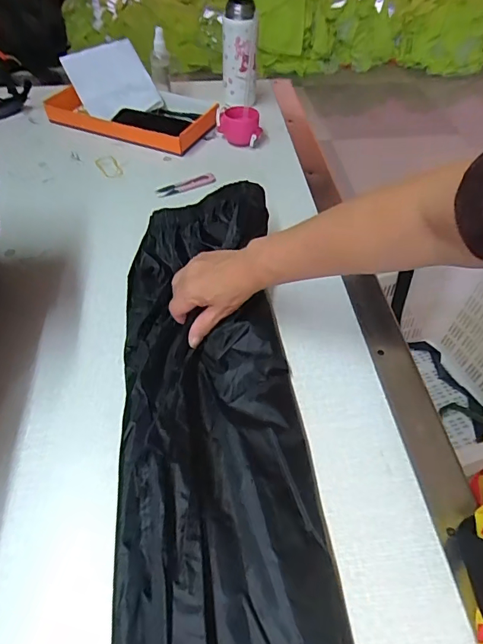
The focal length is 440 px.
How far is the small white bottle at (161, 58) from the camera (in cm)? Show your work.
Endpoints: (158, 26), (161, 90)
Physical span ≈ 13.3 cm
Apparent span = √((161 - 158)² + (90 - 26)²) = 64 px
Distance from the camera = focal length · physical span / apparent span = 440 · 13.3 / 64 = 91.4 cm
